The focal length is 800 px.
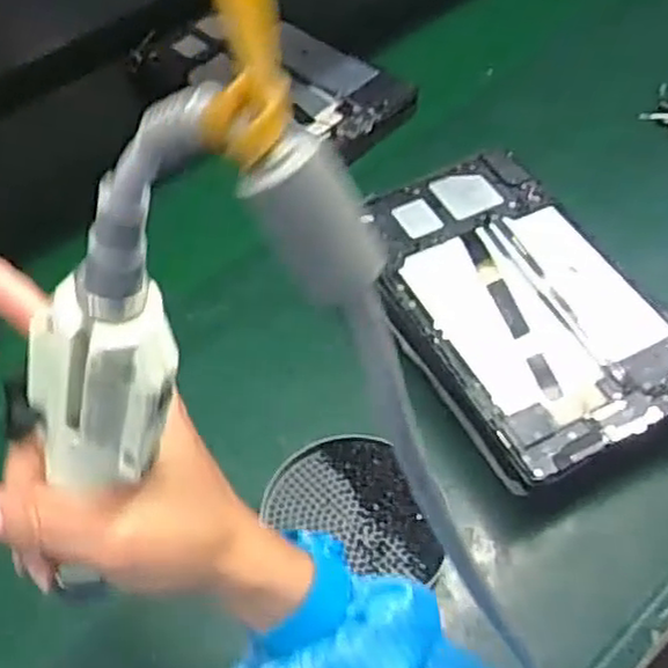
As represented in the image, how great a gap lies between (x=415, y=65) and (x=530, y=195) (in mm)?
233

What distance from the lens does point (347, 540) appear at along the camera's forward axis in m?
0.49

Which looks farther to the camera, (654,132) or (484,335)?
(654,132)

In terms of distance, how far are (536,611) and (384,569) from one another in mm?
87

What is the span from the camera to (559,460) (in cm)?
46.2

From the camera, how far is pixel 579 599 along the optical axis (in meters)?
0.46

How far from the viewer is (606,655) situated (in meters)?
0.44

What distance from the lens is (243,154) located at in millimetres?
164

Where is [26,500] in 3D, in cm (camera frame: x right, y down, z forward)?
(-10.7, 5.8, 27.1)

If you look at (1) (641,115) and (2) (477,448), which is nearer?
(2) (477,448)

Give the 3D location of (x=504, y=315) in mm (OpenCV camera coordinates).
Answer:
(108, -12, 516)

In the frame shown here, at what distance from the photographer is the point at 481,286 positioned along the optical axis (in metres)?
0.54

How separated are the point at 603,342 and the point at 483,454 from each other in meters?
0.10

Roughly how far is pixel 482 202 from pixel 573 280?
89mm

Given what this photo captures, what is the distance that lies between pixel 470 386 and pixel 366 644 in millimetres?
223

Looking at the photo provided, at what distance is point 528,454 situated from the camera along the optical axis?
46.3 centimetres

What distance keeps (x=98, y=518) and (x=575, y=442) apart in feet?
0.97

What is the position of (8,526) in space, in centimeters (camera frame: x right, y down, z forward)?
(-11.2, 6.6, 26.9)

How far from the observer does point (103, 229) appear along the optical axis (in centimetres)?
20.4

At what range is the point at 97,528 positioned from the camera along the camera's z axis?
0.27 metres
